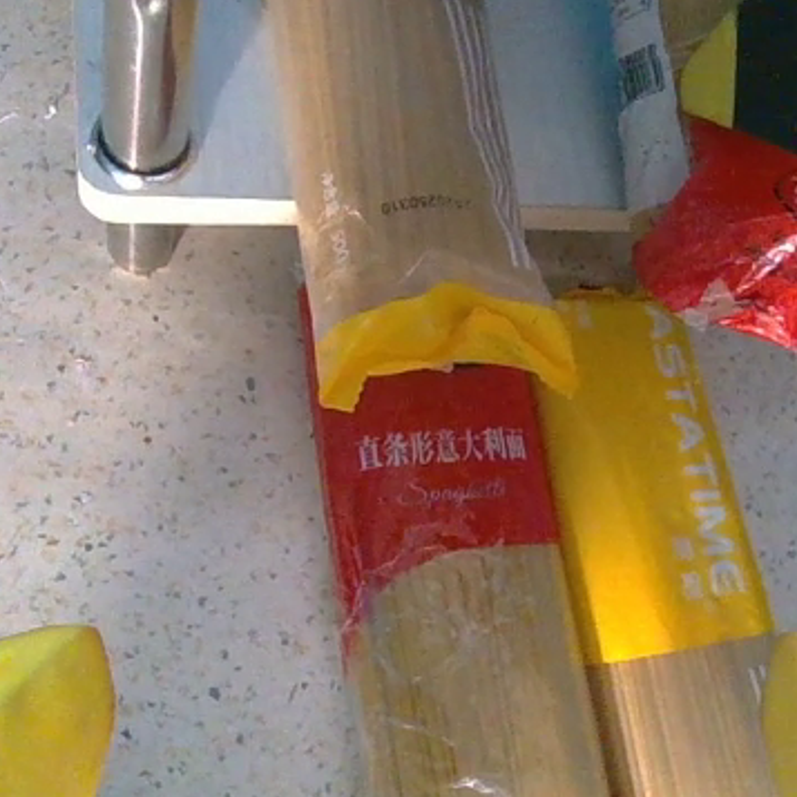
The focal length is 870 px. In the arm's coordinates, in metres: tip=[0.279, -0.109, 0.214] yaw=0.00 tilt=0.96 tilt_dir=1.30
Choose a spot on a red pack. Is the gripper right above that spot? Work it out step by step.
Red pack: pixel (445, 561)
Where the gripper would land: (207, 731)
Gap right in the picture: about 0.067 m
Gap up in the picture: about 0.052 m
Picture right, in the arm's axes = (cos(yaw), sin(yaw)) = (cos(0.00), sin(0.00)) = (1.000, 0.000)
Picture up, in the arm's axes = (-sin(yaw), cos(yaw)) = (0.000, 1.000)
Move = gap right * picture right + gap up * picture up = 0.067 * (1.000, 0.000) + 0.052 * (0.000, 1.000) = (0.067, 0.052) m
New position = tip + move = (0.279, -0.109) + (0.067, 0.052) = (0.346, -0.057) m
Length of the move = sqrt(0.067^2 + 0.052^2) = 0.085 m
Lined up (within 0.02 m)? 0.085 >= 0.02, so no
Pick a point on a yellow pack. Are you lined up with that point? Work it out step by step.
Yellow pack: pixel (668, 561)
Where the gripper would land: (207, 731)
Gap right in the picture: about 0.151 m
Gap up in the picture: about 0.058 m
Picture right, in the arm's axes = (cos(yaw), sin(yaw)) = (cos(0.00), sin(0.00)) = (1.000, 0.000)
Picture up, in the arm's axes = (-sin(yaw), cos(yaw)) = (0.000, 1.000)
Move = gap right * picture right + gap up * picture up = 0.151 * (1.000, 0.000) + 0.058 * (0.000, 1.000) = (0.151, 0.058) m
New position = tip + move = (0.279, -0.109) + (0.151, 0.058) = (0.430, -0.051) m
Length of the move = sqrt(0.151^2 + 0.058^2) = 0.162 m
Lined up (within 0.02 m)? 0.162 >= 0.02, so no
